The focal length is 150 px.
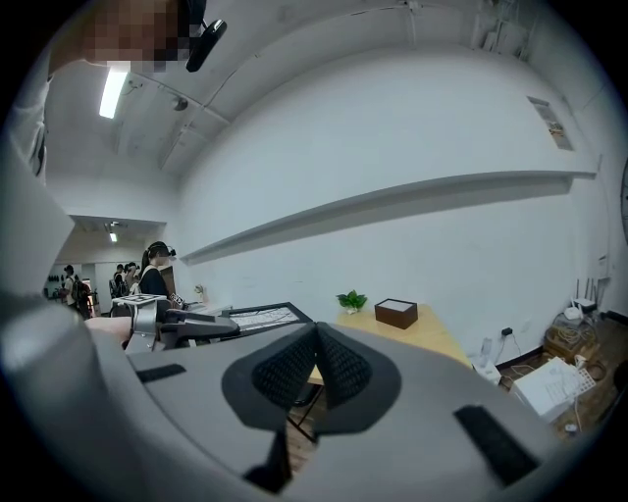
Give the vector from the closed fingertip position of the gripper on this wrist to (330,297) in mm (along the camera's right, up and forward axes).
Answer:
(124, -306, 1011)

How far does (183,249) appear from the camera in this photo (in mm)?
2036

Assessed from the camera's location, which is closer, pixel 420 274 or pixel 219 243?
pixel 420 274

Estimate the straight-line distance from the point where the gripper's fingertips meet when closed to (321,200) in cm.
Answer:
96.3

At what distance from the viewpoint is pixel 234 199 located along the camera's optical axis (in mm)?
1402

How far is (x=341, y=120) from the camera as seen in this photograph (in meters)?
0.90

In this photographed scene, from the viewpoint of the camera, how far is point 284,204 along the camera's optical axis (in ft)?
3.67

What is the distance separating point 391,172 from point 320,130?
0.66m

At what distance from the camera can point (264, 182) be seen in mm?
1214

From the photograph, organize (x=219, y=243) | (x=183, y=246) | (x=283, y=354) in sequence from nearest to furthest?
(x=283, y=354) → (x=219, y=243) → (x=183, y=246)

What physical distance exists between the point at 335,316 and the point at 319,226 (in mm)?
713

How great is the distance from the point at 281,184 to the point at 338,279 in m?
0.88

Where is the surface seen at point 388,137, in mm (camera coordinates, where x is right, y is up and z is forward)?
(480, 750, 777)

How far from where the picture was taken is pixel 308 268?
119.4cm

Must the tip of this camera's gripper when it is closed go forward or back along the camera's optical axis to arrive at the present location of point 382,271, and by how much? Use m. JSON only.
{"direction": "forward", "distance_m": 0.858}

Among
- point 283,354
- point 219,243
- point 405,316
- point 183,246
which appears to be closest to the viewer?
point 283,354

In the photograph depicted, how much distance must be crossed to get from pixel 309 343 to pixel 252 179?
152.5 centimetres

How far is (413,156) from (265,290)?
1.61 meters

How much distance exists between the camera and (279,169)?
1.15 meters

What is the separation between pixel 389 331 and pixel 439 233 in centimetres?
70.3

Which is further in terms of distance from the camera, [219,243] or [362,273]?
[219,243]

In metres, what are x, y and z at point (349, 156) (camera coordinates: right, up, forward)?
(0.235, 0.647, 0.893)

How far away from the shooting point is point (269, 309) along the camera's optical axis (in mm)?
303

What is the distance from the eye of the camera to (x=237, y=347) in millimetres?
68

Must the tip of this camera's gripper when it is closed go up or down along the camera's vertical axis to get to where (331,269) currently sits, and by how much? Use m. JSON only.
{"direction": "down", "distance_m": 0.082}

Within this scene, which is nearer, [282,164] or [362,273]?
[362,273]

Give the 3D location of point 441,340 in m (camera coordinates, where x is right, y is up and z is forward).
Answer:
(0.543, -0.386, 0.466)
